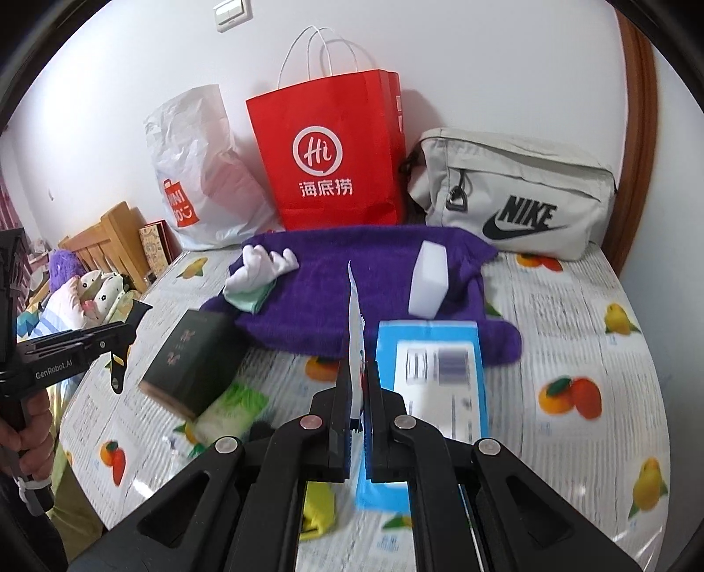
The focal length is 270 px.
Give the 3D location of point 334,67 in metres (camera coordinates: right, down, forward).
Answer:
(-0.042, -0.422, 0.359)

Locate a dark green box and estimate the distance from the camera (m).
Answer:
(194, 357), 0.231 m

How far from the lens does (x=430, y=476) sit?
5.2cm

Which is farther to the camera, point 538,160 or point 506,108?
point 506,108

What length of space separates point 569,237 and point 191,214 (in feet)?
2.119

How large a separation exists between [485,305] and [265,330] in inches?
10.33

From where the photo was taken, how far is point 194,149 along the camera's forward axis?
0.341 meters

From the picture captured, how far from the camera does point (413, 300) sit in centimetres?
28.7

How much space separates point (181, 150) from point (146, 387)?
37.9cm

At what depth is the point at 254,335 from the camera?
0.287m

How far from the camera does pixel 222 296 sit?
0.334 metres

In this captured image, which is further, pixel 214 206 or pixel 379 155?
pixel 214 206

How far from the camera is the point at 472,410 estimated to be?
16.7 cm

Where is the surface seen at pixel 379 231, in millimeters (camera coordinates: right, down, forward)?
(33, -103, 402)

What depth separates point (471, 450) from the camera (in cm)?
6.5

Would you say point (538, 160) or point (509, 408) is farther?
point (538, 160)

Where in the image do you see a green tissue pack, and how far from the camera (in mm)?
(233, 409), 218 mm

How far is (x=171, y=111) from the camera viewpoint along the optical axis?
285 mm

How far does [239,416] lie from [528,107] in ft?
2.021
